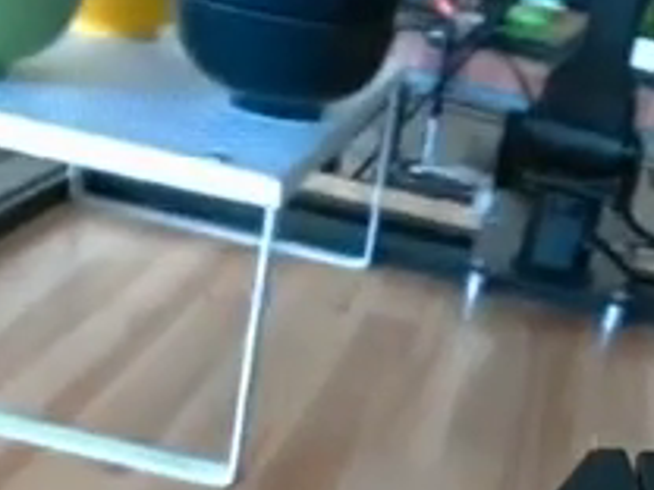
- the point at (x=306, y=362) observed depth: 63.2 cm
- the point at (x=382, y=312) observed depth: 71.4 cm
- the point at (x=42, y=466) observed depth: 50.1 cm
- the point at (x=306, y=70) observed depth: 52.0 cm
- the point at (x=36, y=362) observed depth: 58.9 cm
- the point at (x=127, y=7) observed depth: 63.5 cm
